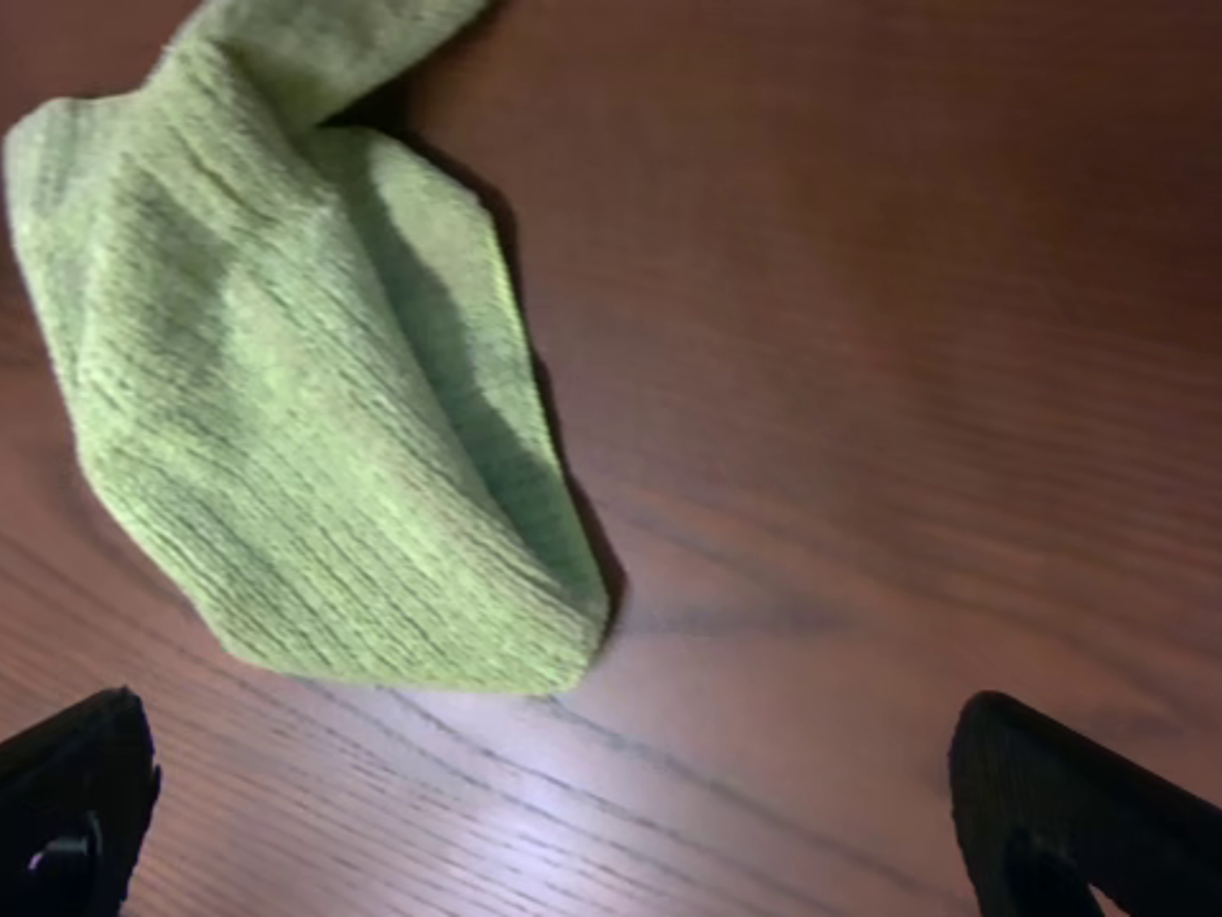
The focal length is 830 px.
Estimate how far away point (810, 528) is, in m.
0.23
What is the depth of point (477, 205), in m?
0.25
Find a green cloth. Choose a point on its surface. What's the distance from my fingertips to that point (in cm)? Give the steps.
Where the fingertips would meet: at (538, 758), depth ≈ 9.5 cm
Green cloth: at (268, 271), depth ≈ 24.5 cm
Ahead = object depth - fingertip depth = 24.5 - 9.5 = 15.0 cm
Right of the fingertips ≈ -8.1 cm
Down from the fingertips ≈ -8.9 cm
Total distance = sqrt(ahead^2 + right^2 + down^2) = sqrt(15.0^2 + (-8.1)^2 + (-8.9)^2) = 19.2 cm
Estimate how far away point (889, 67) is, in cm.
22.3
